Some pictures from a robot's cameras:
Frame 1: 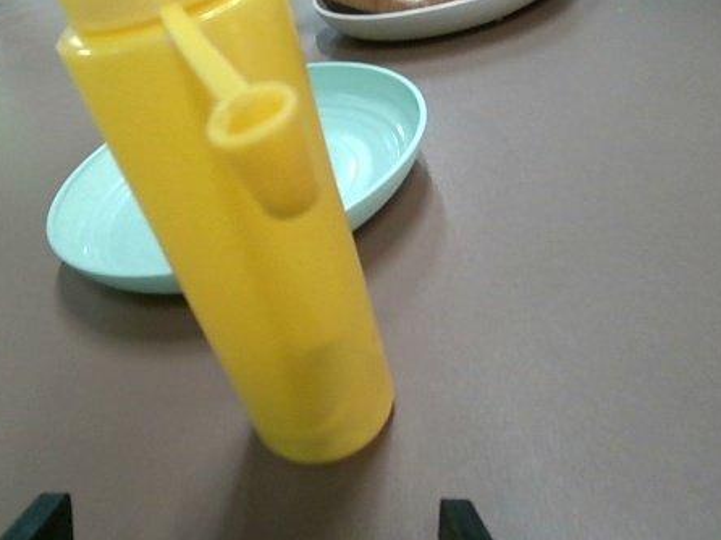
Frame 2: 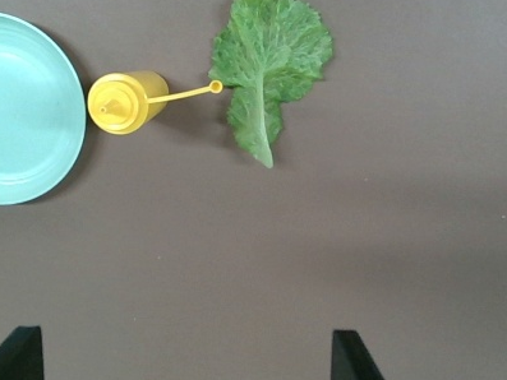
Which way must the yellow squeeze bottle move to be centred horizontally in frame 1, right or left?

Right.

